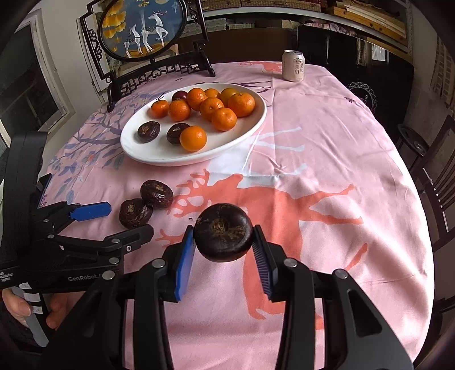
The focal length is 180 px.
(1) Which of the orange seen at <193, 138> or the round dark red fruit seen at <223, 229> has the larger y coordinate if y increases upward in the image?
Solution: the orange
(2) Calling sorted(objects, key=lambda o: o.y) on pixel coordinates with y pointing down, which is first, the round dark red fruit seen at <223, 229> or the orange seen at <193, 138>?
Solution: the orange
